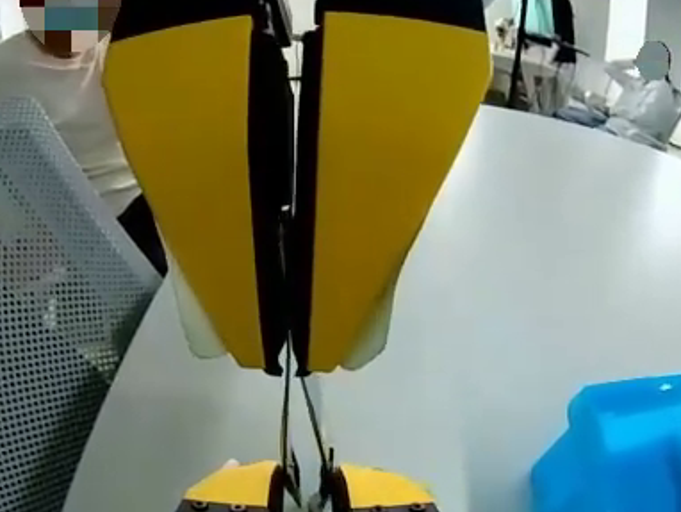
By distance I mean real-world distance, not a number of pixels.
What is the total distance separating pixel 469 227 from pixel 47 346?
29.1 centimetres

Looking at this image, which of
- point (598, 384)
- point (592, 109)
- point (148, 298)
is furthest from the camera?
point (592, 109)

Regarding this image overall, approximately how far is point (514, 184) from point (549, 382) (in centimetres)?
23.5

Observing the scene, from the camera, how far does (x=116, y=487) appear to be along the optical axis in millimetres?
116

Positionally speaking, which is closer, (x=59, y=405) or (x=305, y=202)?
(x=305, y=202)

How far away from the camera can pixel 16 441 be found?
0.12 m

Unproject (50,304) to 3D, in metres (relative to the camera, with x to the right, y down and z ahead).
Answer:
(-0.155, 0.022, 0.158)

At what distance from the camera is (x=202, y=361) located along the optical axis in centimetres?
17.5

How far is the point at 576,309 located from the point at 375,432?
0.515 feet

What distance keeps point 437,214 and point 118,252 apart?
0.23 m

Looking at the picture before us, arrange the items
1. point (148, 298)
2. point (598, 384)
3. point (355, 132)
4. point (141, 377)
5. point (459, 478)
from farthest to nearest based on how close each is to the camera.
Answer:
point (148, 298) → point (141, 377) → point (459, 478) → point (598, 384) → point (355, 132)

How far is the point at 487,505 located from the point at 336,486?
0.08 metres

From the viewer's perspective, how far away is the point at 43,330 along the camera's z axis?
0.15 metres

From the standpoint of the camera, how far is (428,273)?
9.12 inches

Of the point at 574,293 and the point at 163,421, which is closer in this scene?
the point at 163,421

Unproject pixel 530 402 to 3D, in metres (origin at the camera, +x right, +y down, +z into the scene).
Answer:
(0.094, 0.068, 0.156)

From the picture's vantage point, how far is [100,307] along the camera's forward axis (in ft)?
0.62

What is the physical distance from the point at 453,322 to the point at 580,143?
1.619ft

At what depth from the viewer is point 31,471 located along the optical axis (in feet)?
0.38

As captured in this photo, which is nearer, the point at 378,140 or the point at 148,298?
the point at 378,140

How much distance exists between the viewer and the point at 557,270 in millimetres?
239

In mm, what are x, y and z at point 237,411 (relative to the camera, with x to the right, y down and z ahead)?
(-45, 69, 153)

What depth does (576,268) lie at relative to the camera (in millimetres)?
242
